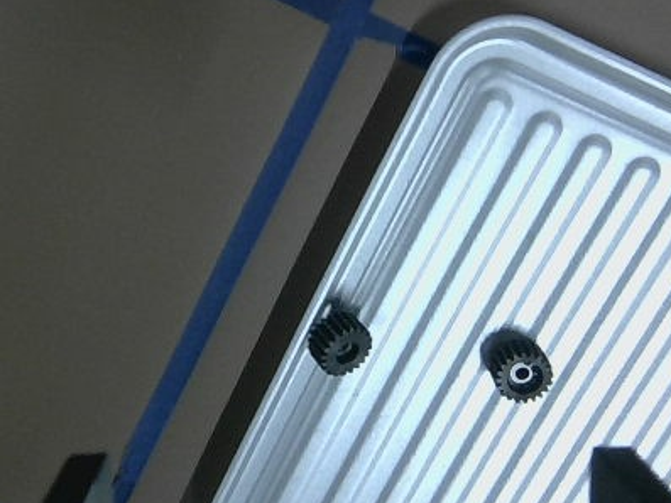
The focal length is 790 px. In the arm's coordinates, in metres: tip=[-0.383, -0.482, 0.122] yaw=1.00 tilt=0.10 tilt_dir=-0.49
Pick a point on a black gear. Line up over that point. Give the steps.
Black gear: pixel (338, 341)
Spot straight below the gripper: (316, 264)
Error right in the image ~ 0.007 m
Error up in the image ~ -0.022 m
Image right, in the arm's axes = (cos(yaw), sin(yaw)) = (cos(1.00), sin(1.00)) = (0.540, 0.841)
Image up, in the arm's axes = (-sin(yaw), cos(yaw)) = (-0.841, 0.540)
Move = error right * image right + error up * image up = 0.007 * (0.540, 0.841) + (-0.022) * (-0.841, 0.540) = (0.022, -0.006) m
Target = tip + move = (-0.383, -0.482) + (0.022, -0.006) = (-0.361, -0.488) m
Distance to move = sqrt(0.022**2 + (-0.006)**2) = 0.023 m
Lined up already (within 0.02 m)? 0.023 >= 0.02, so no
